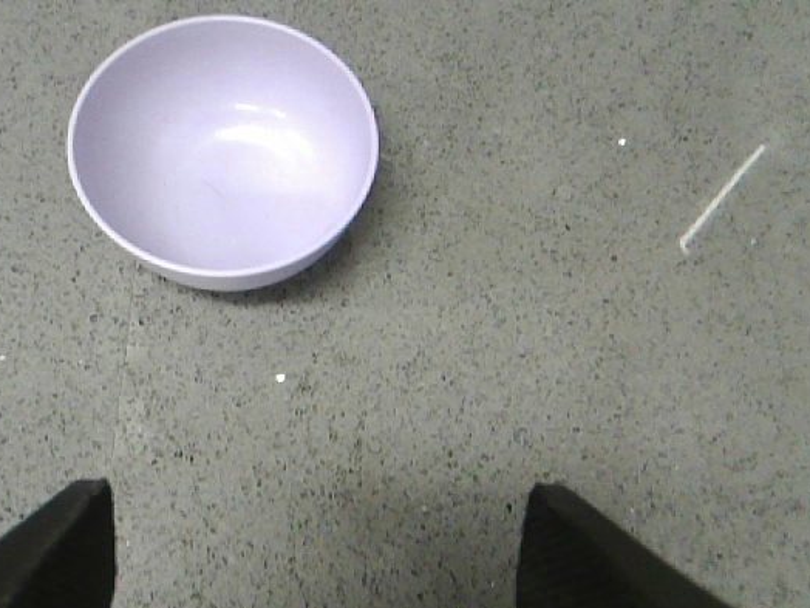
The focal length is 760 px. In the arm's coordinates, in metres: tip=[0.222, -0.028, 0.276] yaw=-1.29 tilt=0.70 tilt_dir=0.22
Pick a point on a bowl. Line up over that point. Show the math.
Bowl: pixel (223, 138)
Going straight down, the gripper lands at: (285, 582)
Error right in the picture ≈ -0.037 m
Error up in the picture ≈ 0.211 m
Picture right, in the arm's axes = (cos(yaw), sin(yaw)) = (cos(-1.29), sin(-1.29)) = (0.277, -0.961)
Picture up, in the arm's axes = (-sin(yaw), cos(yaw)) = (0.961, 0.277)
Move = error right × picture right + error up × picture up = -0.037 × (0.277, -0.961) + 0.211 × (0.961, 0.277) = (0.193, 0.094) m
Goal = tip + move = (0.222, -0.028) + (0.193, 0.094) = (0.415, 0.066) m
Length of the move = √(0.193² + 0.094²) = 0.215 m
Lined up before moving (within 0.02 m)? 0.215 ≥ 0.02, so no
